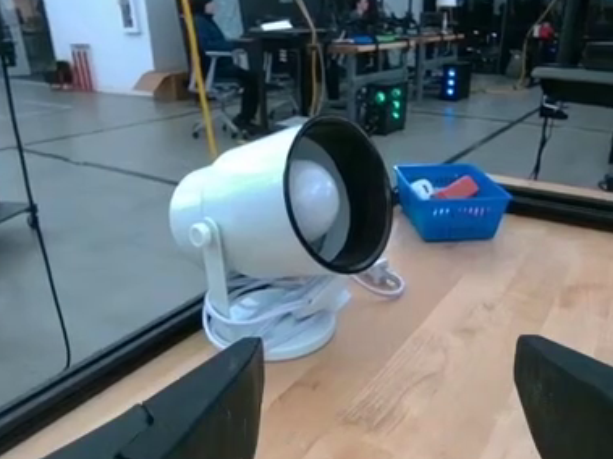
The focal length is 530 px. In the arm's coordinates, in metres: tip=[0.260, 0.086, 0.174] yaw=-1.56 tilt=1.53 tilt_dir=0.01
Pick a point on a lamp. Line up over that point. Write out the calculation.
Lamp: pixel (279, 210)
Going straight down, the gripper lands: below the picture
Gap right in the picture ≈ -0.048 m
Gap up in the picture ≈ 0.216 m
Picture right, in the arm's axes = (cos(yaw), sin(yaw)) = (cos(-1.56), sin(-1.56)) = (0.011, -1.000)
Picture up, in the arm's axes = (-sin(yaw), cos(yaw)) = (1.000, 0.011)
Move = gap right × picture right + gap up × picture up = -0.048 × (0.011, -1.000) + 0.216 × (1.000, 0.011) = (0.215, 0.050) m
Target = tip + move = (0.260, 0.086) + (0.215, 0.050) = (0.475, 0.136) m
Distance to move = √(0.215² + 0.050²) = 0.221 m
Lined up before moving (within 0.02 m)? 0.221 ≥ 0.02, so no
